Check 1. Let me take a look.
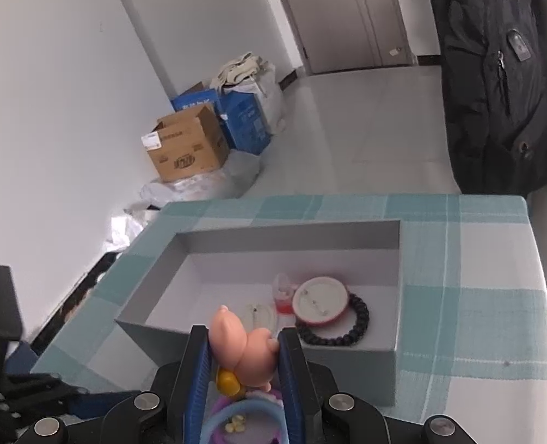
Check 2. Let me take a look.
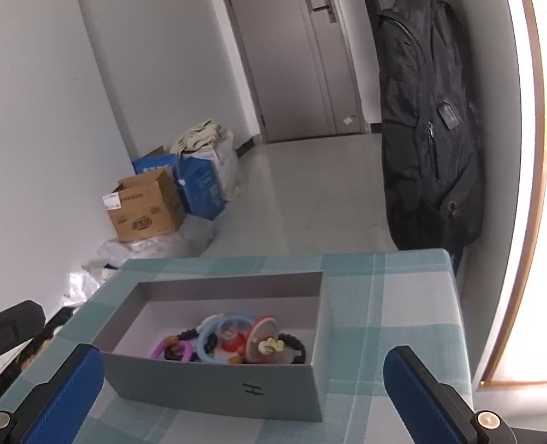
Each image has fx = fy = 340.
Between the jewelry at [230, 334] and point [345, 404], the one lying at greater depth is the jewelry at [230, 334].
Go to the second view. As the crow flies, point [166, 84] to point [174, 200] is 33.1 inches.
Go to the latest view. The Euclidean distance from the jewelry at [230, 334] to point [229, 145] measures 61.6 inches.
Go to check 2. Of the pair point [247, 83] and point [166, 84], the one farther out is point [247, 83].
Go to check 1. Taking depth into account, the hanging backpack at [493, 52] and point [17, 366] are 49.8 inches apart.
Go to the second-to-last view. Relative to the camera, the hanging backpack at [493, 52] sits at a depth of 11.9 inches.
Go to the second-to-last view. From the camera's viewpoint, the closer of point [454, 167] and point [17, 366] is point [454, 167].
